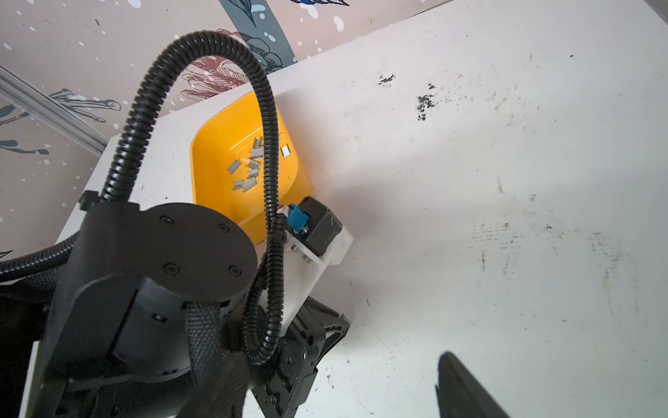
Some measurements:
[INFO] measured depth of the spot at <447, 42>: 0.447 metres
[INFO] the spot at <269, 342>-to-spot at <433, 71> depth gap: 0.261 metres
[INFO] camera depth of the spot at <570, 36>: 0.362 metres
[INFO] true distance the spot at <296, 179> to the spot at <361, 29>: 0.385 metres
[INFO] the spot at <597, 230> or the spot at <361, 29> nearer camera: The spot at <597, 230>
[INFO] depth to the spot at <296, 179>: 0.356 metres
[INFO] range the spot at <433, 71> to the spot at <570, 36>: 0.175 metres
